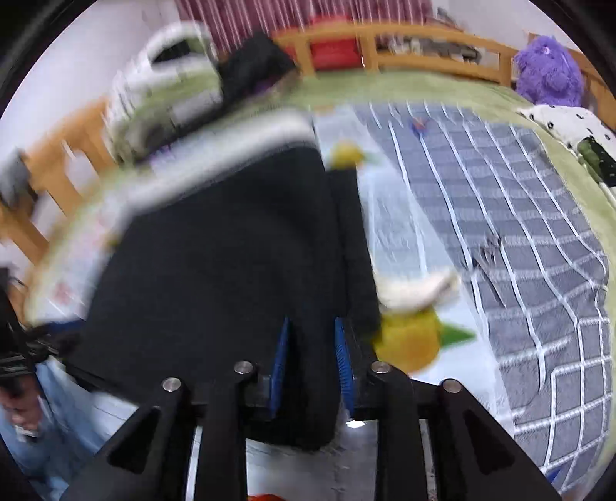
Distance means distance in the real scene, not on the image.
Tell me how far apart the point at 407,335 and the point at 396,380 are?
8.7 centimetres

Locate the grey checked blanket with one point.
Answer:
[520, 231]

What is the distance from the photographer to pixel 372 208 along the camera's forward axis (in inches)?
9.27

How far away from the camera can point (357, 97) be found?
0.534 meters

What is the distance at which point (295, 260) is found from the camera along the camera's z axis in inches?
6.35

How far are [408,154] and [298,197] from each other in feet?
0.669

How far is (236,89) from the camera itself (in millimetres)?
573

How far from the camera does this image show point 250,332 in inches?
5.74

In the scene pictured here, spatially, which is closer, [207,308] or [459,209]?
[207,308]

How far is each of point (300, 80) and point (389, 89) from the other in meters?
0.457

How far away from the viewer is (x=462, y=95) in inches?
20.01

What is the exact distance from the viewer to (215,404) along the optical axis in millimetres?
57

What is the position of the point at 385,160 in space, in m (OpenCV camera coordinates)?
(0.099, -0.137, 0.288)

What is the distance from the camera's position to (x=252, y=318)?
150mm

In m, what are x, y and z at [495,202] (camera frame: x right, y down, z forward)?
(0.209, -0.069, 0.206)

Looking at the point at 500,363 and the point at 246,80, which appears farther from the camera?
the point at 246,80

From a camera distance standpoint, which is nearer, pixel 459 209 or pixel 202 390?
pixel 202 390

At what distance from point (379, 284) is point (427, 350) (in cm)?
6.1
